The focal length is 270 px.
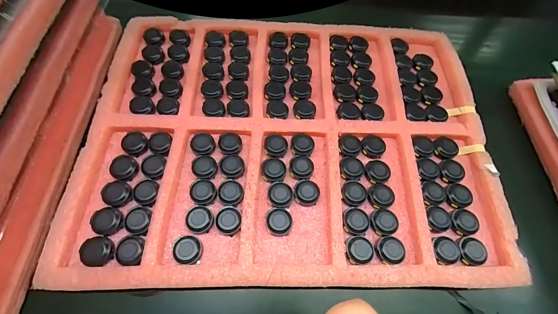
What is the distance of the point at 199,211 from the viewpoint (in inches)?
11.74

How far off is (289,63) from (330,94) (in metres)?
0.078

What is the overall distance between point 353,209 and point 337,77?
0.634 feet

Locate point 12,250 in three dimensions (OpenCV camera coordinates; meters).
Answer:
(-0.253, 0.089, 0.260)

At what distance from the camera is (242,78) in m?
0.385

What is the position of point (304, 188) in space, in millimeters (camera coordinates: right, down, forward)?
(30, 37, 318)

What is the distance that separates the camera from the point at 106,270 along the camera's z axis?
0.888 feet

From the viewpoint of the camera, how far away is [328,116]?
36.0cm

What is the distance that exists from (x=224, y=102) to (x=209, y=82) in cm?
4.0

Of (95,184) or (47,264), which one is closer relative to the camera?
(47,264)

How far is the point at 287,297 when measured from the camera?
0.548 meters

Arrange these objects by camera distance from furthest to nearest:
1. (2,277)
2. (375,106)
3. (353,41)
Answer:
(353,41), (375,106), (2,277)

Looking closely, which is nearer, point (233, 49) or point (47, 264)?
point (47, 264)

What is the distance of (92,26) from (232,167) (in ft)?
0.864

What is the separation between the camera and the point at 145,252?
0.911ft

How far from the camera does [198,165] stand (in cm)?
32.2

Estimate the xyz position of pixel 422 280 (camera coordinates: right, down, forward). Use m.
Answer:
(0.146, 0.126, 0.278)

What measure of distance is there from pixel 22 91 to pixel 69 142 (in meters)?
0.088

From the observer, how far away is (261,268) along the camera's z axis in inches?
10.89

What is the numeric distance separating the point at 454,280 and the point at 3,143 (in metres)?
0.443

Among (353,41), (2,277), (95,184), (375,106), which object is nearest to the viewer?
(2,277)

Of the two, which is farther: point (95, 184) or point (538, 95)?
point (538, 95)

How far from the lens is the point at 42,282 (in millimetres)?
261
